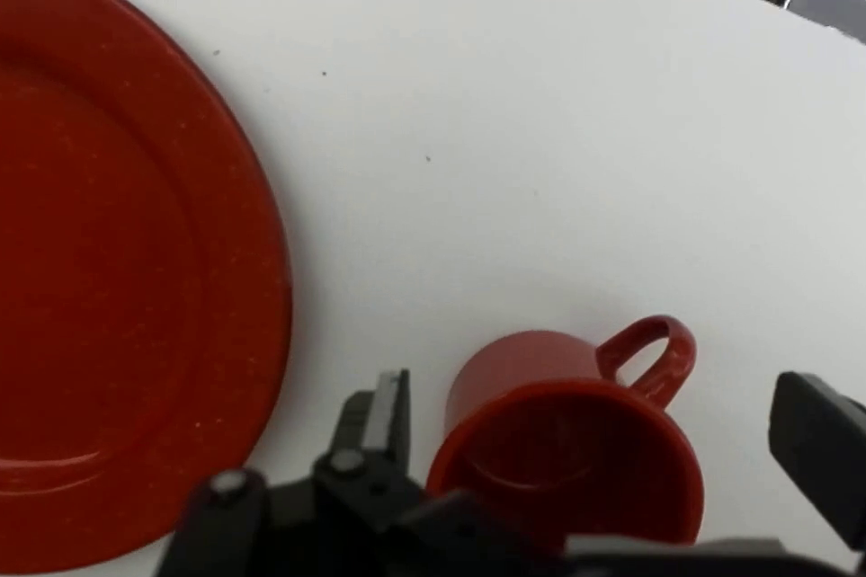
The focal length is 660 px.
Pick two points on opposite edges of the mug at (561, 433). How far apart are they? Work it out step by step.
Actual size ≈ 7.5 cm
Endpoints: (444, 438), (680, 429)
Apparent size = √((680 - 444)² + (438 - 429)²) = 236 px
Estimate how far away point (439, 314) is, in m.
0.285
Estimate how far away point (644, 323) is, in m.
0.264
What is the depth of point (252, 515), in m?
0.102
